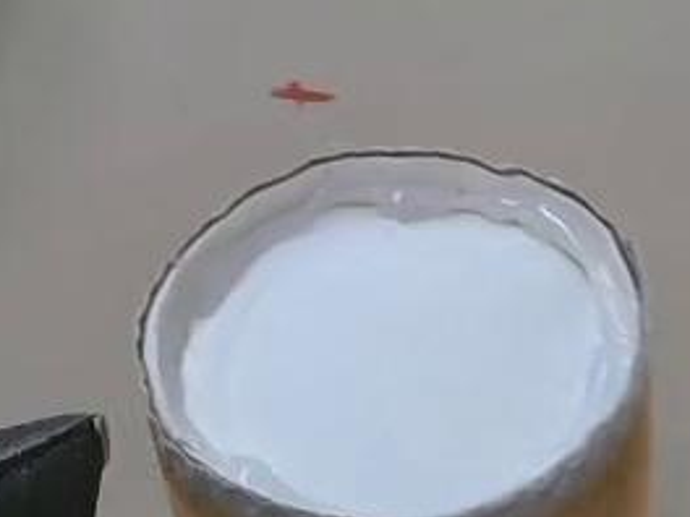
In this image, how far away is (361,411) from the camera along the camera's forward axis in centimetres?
10.3

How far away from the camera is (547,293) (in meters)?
0.11

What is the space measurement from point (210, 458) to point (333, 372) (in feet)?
0.05

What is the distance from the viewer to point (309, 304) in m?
0.11

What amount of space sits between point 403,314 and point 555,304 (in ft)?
0.05

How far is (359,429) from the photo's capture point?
0.10 metres

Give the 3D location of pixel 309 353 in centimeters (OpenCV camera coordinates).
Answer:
(-0.4, 1.0, 10.9)

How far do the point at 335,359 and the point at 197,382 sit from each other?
1.5 cm

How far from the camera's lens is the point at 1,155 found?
0.26 meters

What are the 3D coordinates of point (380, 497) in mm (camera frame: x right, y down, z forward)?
(3, 22, 94)

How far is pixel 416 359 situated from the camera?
0.11 m

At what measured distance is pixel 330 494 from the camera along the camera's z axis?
0.10 m

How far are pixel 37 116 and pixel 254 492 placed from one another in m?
0.20

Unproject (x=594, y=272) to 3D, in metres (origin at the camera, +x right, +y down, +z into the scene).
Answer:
(0.027, 0.002, 0.113)

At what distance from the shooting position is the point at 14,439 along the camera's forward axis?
9.3 cm

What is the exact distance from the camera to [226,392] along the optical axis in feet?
0.35
